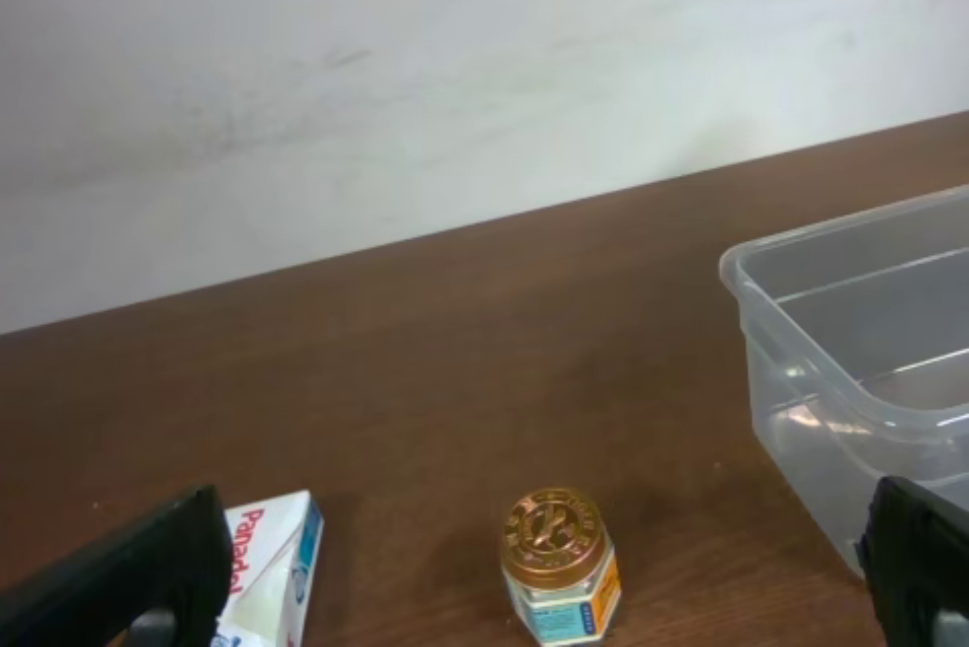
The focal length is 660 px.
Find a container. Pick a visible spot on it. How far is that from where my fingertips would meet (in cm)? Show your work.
Where the fingertips would meet: pixel (548, 516), depth ≈ 9.5 cm
Container: pixel (558, 548), depth ≈ 23.6 cm
Ahead = object depth − fingertip depth = 23.6 − 9.5 = 14.1 cm
Right of the fingertips ≈ 0.2 cm
Down from the fingertips ≈ 6.1 cm
Straight-line distance = √(ahead² + right² + down²) = √(14.1² + 0.2² + 6.1²) = 15.4 cm
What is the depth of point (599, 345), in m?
0.424
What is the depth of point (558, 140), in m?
0.612
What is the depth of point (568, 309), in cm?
47.0
